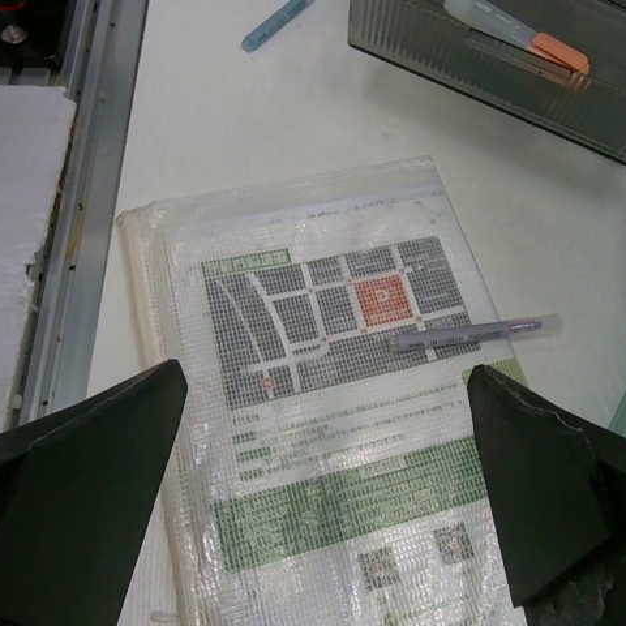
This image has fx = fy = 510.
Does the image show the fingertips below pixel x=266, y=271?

Yes.

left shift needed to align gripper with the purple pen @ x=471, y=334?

No

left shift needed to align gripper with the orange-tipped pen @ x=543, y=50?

No

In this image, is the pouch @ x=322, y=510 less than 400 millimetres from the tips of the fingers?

Yes

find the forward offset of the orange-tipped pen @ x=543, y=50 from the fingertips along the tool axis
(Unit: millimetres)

297 millimetres or so.

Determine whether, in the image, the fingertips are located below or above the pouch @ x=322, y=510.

In the image, the fingertips are above the pouch @ x=322, y=510.

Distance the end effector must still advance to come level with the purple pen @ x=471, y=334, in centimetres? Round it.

About 12 centimetres.

